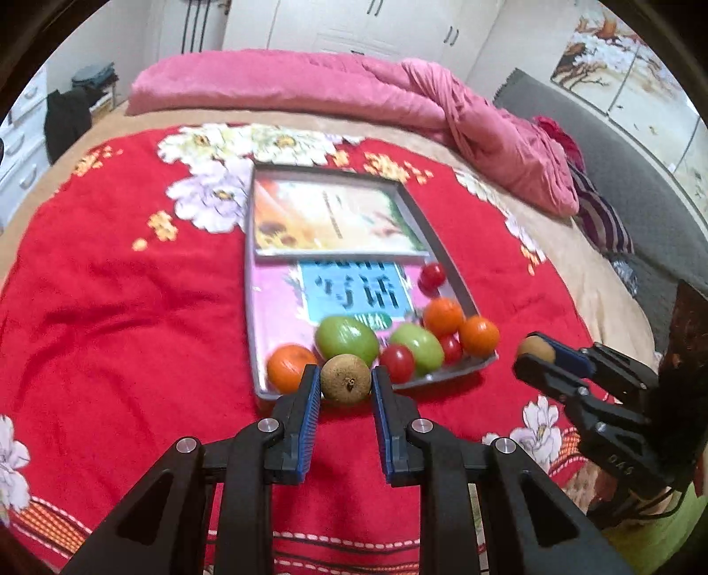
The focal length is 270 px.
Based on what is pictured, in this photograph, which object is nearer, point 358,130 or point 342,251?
point 342,251

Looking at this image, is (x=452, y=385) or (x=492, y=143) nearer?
(x=452, y=385)

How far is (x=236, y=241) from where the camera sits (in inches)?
10.46

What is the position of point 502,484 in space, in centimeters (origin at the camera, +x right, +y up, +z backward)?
(4.0, -4.7, -5.1)

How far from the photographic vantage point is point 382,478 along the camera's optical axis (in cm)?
18.0

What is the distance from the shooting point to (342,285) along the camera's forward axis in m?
0.27

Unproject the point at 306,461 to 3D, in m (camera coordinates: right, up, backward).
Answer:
(-0.013, -0.050, -0.074)

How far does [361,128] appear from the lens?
0.58 meters

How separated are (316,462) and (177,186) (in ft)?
1.13

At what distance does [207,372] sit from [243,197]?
0.23 m

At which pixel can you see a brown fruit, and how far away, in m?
[345,379], 0.109 m

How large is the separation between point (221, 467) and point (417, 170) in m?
0.52

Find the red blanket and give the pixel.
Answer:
(111, 310)

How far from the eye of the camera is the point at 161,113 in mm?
424

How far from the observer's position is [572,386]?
11.3cm

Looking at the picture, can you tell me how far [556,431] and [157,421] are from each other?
0.41 meters

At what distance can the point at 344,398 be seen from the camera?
0.11 meters

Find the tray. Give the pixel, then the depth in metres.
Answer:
(440, 255), 0.322 metres

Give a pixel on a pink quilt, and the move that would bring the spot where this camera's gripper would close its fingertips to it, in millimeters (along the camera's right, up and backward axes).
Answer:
(354, 89), offset (17, 609, -438)

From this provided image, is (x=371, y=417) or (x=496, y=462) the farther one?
(x=371, y=417)

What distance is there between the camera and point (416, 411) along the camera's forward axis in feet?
0.29
